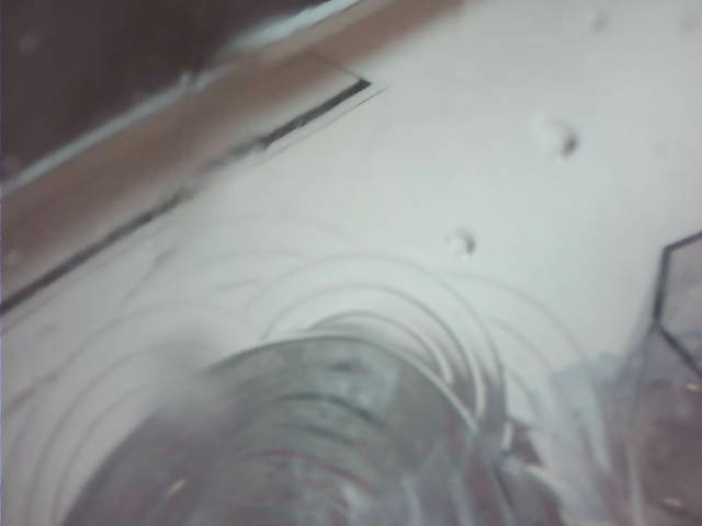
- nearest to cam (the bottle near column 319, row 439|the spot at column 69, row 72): The bottle near column 319, row 439
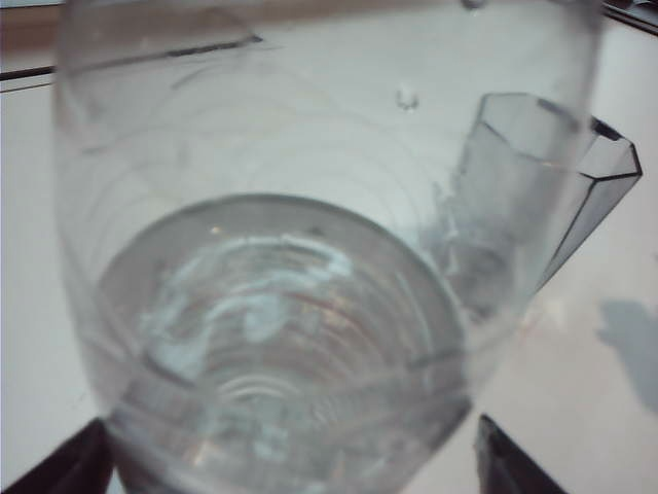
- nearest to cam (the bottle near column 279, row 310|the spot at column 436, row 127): The bottle near column 279, row 310
